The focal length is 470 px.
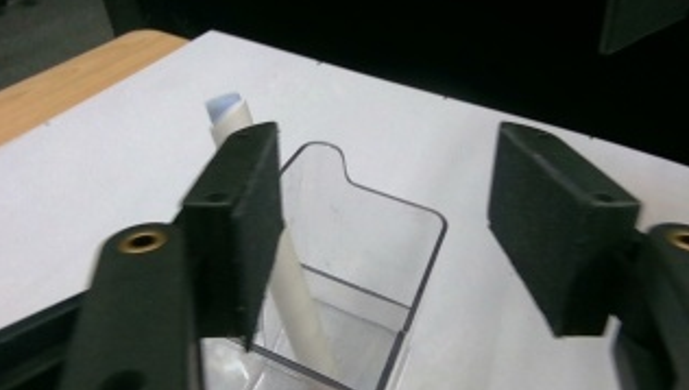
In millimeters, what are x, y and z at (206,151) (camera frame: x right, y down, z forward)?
(-99, -31, 340)

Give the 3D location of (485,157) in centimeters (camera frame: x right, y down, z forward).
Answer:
(10.7, -2.8, 35.7)

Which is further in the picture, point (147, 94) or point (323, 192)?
point (147, 94)

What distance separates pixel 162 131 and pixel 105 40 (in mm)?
1790

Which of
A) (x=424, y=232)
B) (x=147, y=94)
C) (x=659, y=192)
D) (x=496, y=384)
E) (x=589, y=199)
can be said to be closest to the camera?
(x=589, y=199)

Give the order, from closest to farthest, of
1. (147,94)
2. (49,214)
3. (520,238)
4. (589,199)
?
(589,199) → (520,238) → (49,214) → (147,94)

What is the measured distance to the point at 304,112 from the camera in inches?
15.19

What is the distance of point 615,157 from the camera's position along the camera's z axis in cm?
36.7

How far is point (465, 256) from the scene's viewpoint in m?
0.282

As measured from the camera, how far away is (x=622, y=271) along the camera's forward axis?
73mm

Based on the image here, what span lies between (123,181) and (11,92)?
19.6 cm

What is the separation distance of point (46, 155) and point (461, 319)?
0.292 m

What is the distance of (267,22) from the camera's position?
1037 mm

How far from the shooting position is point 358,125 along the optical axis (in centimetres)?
37.6

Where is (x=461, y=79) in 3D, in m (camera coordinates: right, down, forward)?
(0.181, -0.179, 0.725)

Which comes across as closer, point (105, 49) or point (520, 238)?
point (520, 238)

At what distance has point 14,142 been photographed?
0.335 meters

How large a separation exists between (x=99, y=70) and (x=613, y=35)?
1.457 feet

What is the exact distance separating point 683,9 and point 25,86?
0.482 meters

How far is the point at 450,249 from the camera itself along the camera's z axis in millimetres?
285

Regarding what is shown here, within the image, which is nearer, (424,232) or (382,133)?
(424,232)

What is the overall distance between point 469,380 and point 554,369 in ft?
0.145

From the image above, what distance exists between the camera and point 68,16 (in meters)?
2.009
